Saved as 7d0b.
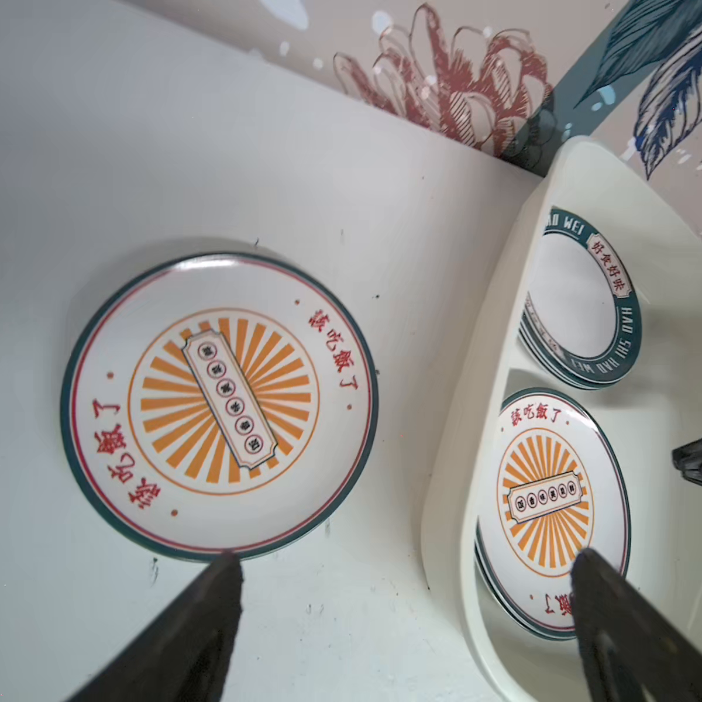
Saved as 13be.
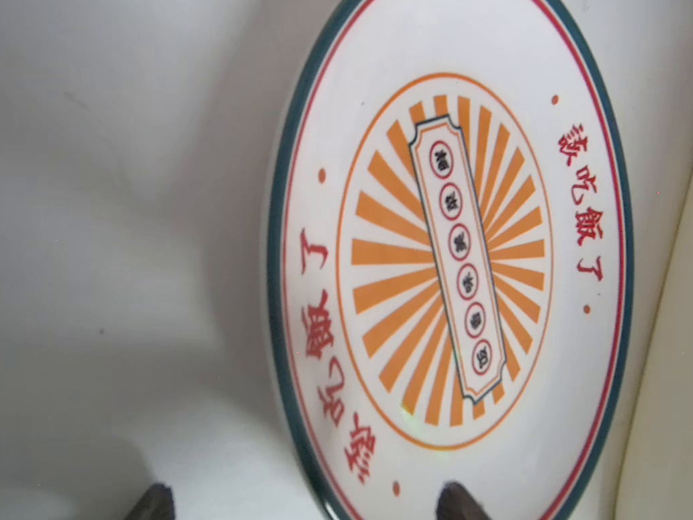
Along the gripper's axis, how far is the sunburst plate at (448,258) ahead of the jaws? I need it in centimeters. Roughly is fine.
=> ~7 cm.
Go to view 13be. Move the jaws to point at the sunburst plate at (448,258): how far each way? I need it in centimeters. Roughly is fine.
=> 5 cm right and 2 cm up.
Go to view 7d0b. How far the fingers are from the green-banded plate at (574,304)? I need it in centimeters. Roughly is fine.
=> ~39 cm.
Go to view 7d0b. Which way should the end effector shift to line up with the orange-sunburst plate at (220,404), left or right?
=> Left.
